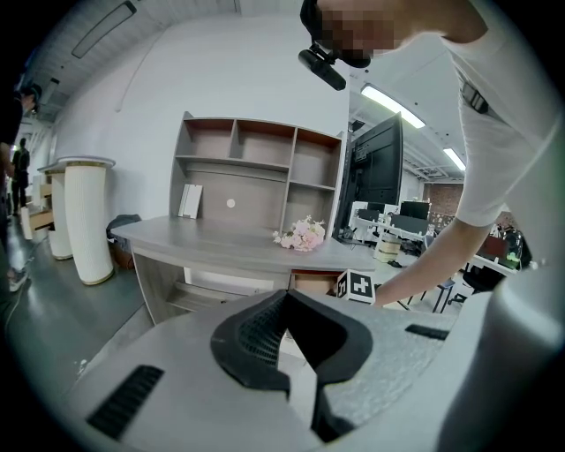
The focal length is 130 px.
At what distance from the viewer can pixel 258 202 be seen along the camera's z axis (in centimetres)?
76.4

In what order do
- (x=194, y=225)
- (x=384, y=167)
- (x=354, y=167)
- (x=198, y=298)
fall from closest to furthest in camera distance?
(x=194, y=225) < (x=198, y=298) < (x=384, y=167) < (x=354, y=167)

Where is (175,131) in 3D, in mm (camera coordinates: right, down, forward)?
(-701, -600, 615)

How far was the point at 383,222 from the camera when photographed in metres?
2.565

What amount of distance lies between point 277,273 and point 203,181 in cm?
69.0

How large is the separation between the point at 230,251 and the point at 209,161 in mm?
556

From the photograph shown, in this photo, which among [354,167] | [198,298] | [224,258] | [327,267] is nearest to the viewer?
[224,258]

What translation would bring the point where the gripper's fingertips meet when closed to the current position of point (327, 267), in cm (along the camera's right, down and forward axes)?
(12.7, 7.6, 27.6)

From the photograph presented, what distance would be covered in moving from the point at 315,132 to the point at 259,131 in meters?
0.313

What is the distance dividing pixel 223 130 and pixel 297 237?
2.443 ft

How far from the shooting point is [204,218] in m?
0.740

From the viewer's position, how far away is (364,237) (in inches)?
148.34

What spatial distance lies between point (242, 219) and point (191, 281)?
0.610m

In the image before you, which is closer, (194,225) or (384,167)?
(194,225)

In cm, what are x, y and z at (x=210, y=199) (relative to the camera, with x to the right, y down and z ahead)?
(-43.6, -15.3, 73.1)

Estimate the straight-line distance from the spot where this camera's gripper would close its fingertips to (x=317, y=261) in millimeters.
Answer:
328

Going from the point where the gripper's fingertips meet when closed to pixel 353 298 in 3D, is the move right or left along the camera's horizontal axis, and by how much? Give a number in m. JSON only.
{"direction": "right", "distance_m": 0.127}

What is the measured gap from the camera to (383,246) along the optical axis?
242.8cm

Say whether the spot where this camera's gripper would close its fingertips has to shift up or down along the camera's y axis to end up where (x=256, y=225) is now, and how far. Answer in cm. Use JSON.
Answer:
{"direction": "up", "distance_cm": 4.8}

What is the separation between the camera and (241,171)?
28.02 inches

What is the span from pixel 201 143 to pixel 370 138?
1.335 meters

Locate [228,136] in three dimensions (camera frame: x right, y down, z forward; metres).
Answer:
(-0.325, -0.519, 0.667)

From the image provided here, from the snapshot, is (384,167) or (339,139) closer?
(339,139)

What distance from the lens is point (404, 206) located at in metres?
2.006

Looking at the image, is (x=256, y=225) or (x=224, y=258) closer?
(x=224, y=258)

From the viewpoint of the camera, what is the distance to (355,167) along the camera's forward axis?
45.05 inches

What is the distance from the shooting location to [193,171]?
684 millimetres
